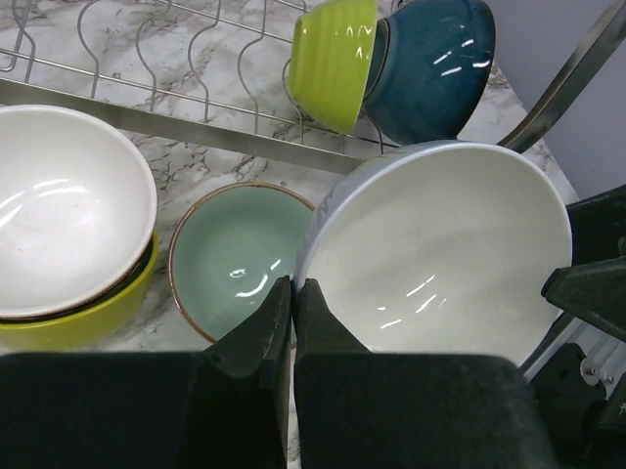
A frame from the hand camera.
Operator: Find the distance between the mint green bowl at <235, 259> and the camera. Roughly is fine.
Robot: 32 centimeters
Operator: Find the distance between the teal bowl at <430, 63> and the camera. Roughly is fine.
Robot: 27 centimeters
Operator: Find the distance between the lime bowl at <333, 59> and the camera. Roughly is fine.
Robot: 26 centimeters
